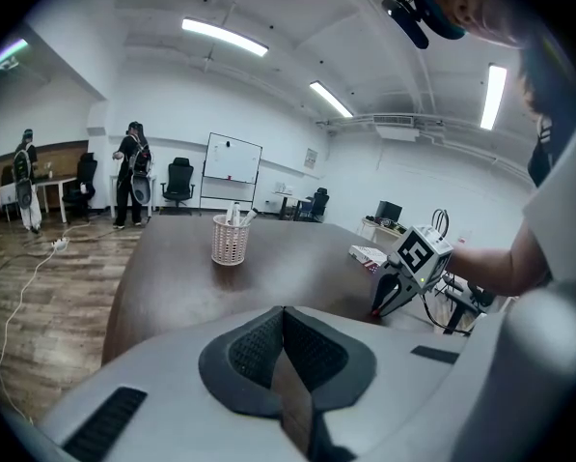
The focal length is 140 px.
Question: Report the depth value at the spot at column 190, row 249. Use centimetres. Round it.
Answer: 33 cm

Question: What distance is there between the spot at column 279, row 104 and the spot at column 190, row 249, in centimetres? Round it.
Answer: 426 cm

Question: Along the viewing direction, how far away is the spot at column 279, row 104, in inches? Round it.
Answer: 121 in

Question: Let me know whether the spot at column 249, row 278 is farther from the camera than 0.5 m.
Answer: no

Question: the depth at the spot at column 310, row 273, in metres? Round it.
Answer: 0.38 m

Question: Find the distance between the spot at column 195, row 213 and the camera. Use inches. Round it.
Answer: 111 in

